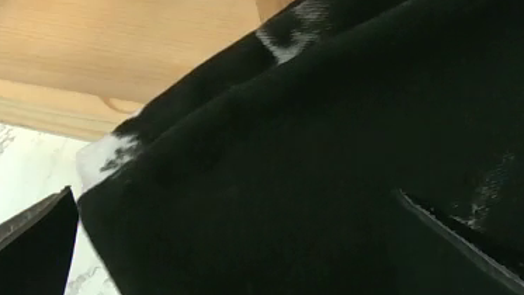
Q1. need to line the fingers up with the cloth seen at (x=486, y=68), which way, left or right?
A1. right

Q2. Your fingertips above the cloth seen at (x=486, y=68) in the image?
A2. no

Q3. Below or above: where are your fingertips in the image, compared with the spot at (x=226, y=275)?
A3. above

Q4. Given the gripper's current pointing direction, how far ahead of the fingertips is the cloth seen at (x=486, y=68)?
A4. 0.033 metres

